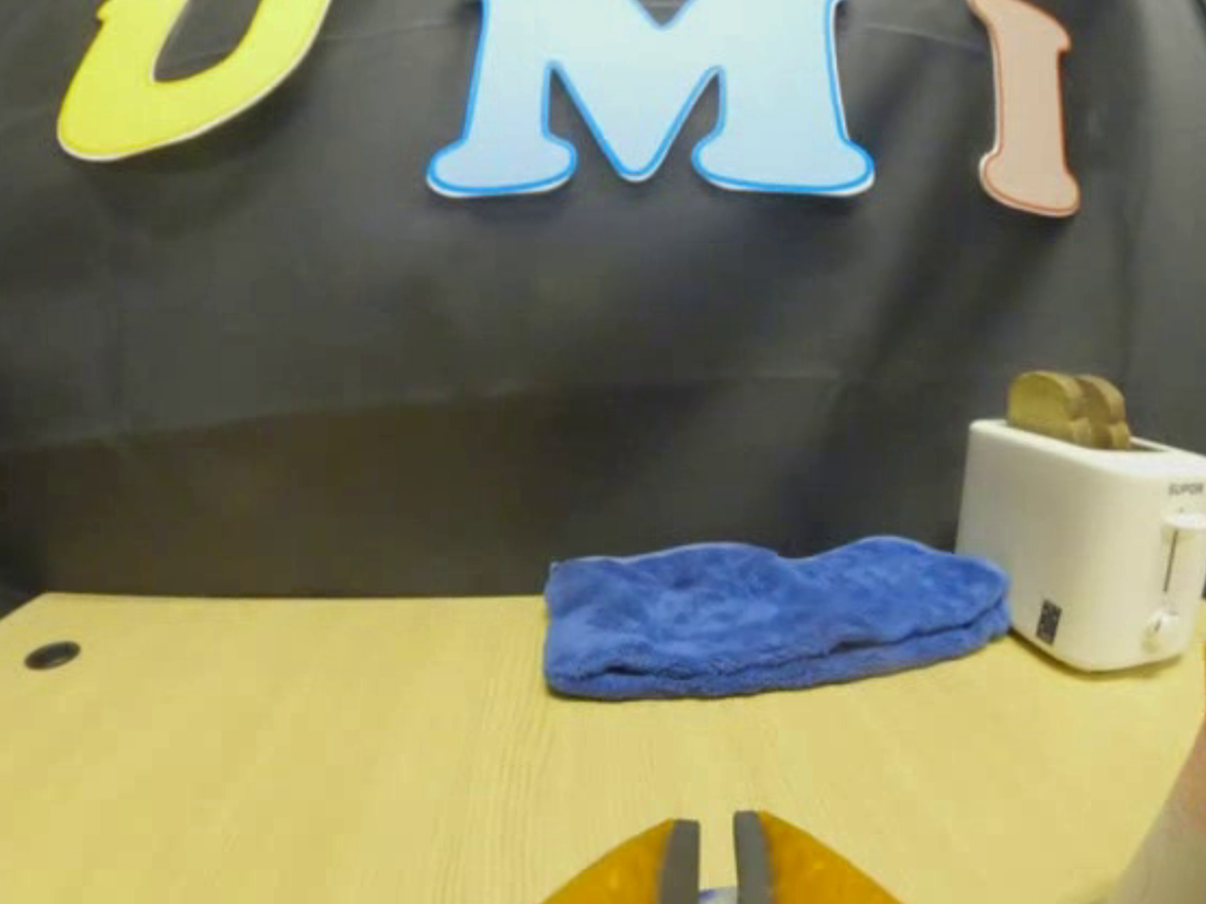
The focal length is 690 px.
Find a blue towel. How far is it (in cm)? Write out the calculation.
Position in the image: (694, 620)
Edge pixels: (549, 626), (1005, 608)
Apparent span = √((1005 - 549)² + (626 - 608)²) = 456 px
True span ≈ 32.8 cm
Distance = focal length × true span / apparent span = 690 × 32.8 / 456 = 49.6 cm
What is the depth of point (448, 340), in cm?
49.3
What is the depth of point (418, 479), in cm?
52.3
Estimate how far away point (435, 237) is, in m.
0.468
